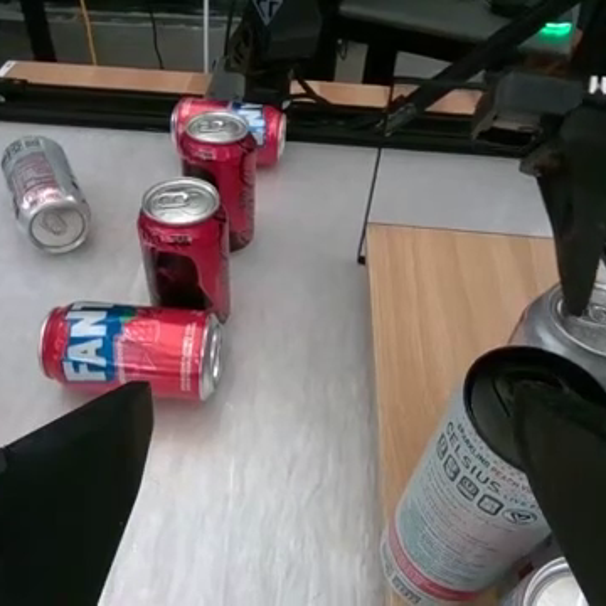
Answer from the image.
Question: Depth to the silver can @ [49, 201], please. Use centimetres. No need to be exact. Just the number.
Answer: 48

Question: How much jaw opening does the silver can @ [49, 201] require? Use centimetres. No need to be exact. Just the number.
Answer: 6

